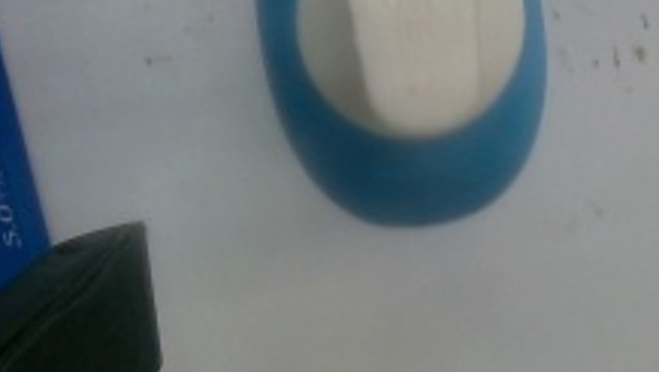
Question: Determine whether the bottle located at 403,31 or the spot at pixel 349,243 is closer to the camera.
Answer: The bottle located at 403,31.

Question: Hey, which is nearer the camera, the spot at pixel 19,101 or the spot at pixel 376,110?
Answer: The spot at pixel 376,110.

Question: In the actual world, the spot at pixel 427,110 is how far from the bottle located at 403,31?
Answer: 0.011 meters.

Question: Looking at this photo, what's the depth of the spot at pixel 324,352?
Answer: 0.293 meters.

Question: How far does the spot at pixel 349,243 sit from the spot at pixel 512,228?
Answer: 0.072 meters.

Question: Which one is deeper in the image, the spot at pixel 427,110 or the spot at pixel 512,228?
Answer: The spot at pixel 512,228.

Question: What's the as-the-crow-flies distance from the spot at pixel 324,352 to the spot at pixel 464,325?
Answer: 0.063 meters.

